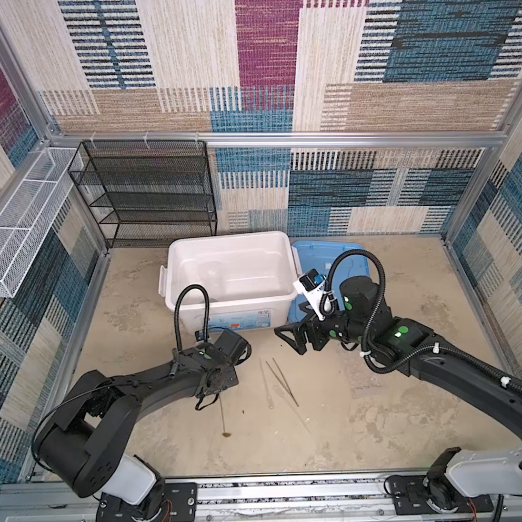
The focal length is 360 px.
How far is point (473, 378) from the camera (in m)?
0.495
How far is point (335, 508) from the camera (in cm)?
73.6
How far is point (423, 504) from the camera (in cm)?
73.6
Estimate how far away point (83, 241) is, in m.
1.151
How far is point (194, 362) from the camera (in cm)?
63.7
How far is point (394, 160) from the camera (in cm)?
106.8
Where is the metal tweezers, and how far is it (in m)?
(287, 388), 0.901 m
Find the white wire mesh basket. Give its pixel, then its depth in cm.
(0, 268), 71.1 cm
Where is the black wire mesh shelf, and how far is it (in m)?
(134, 189), 1.109 m
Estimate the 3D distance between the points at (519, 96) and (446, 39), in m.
0.255
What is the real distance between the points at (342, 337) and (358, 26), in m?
0.670
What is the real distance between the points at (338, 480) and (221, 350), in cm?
38.9
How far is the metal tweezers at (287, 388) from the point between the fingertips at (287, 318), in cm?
22.7
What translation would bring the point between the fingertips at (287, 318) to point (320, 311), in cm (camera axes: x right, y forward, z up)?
5.6, -9.8, 2.4
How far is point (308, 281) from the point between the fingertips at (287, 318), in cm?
13.8
